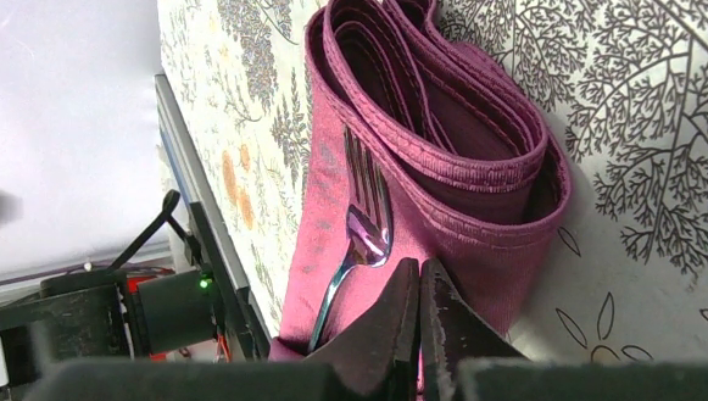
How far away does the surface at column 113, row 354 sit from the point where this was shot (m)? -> approx. 0.415 m
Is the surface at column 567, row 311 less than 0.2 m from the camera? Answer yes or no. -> yes
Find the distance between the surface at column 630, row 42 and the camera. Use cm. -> approx. 8.7 cm
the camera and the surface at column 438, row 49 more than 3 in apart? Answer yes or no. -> yes
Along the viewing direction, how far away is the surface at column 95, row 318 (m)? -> approx. 0.409 m
